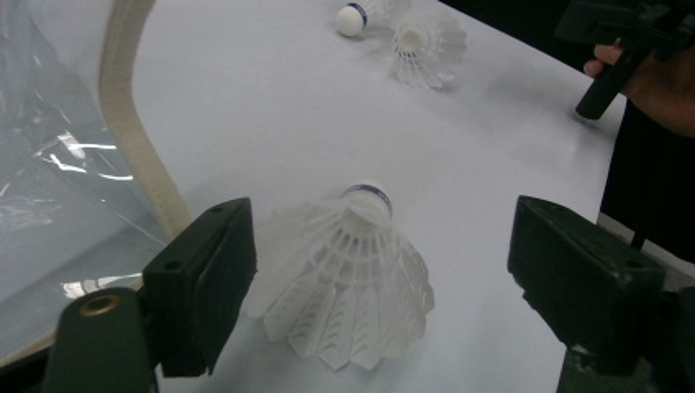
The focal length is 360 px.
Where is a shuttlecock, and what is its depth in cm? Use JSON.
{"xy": [353, 277], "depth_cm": 15.1}
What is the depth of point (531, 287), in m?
0.087
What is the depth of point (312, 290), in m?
0.147
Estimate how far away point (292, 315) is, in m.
0.139
